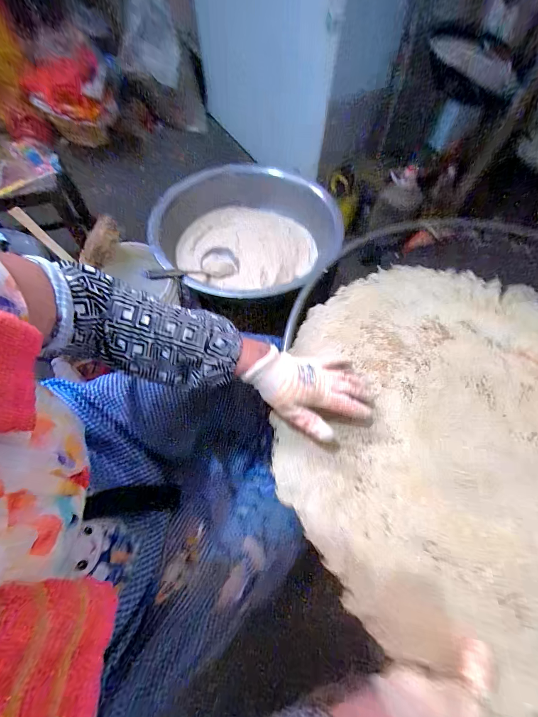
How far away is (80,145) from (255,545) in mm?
2132

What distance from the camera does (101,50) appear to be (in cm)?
141.4

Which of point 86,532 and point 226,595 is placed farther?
point 226,595

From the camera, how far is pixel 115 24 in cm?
137.2

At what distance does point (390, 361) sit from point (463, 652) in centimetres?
34.2

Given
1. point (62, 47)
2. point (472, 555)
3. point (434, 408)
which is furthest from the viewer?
point (62, 47)

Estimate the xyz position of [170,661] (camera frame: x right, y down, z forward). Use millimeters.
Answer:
(-108, 333, 331)

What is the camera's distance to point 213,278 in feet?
2.957

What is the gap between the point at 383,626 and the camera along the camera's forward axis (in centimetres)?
31.8

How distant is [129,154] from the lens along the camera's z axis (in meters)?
1.648

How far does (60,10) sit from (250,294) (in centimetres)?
184.1

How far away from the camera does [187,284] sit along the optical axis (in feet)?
2.428

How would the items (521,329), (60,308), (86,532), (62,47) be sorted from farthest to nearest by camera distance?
1. (62,47)
2. (521,329)
3. (86,532)
4. (60,308)

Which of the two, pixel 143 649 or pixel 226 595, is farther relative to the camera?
pixel 226 595

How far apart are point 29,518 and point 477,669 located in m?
0.412

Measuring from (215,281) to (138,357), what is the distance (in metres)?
0.583

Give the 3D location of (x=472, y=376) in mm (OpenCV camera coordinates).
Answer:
(319, 28, 473)

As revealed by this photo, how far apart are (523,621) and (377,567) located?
16.2 centimetres

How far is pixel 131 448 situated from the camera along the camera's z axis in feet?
1.403

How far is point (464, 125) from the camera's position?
0.994 metres

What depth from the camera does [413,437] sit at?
1.406ft

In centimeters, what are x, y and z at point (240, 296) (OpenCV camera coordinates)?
(-6.8, -14.9, 72.9)

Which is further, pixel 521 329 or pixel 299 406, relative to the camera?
pixel 521 329
